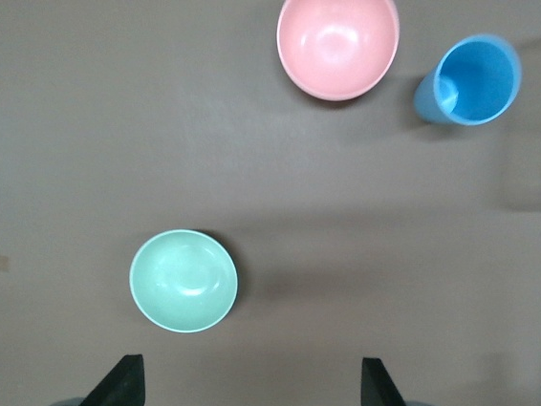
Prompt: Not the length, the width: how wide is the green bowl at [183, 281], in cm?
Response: About 14.0 centimeters, judging by the image.

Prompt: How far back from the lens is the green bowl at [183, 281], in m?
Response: The camera is 0.518 meters from the green bowl at [183, 281].

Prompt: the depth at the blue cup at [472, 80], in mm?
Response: I'd estimate 434 millimeters.

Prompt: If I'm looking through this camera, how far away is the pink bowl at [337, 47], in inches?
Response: The pink bowl at [337, 47] sits about 18.0 inches away.

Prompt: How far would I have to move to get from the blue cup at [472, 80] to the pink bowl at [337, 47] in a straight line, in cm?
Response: I get 16.6 centimeters.

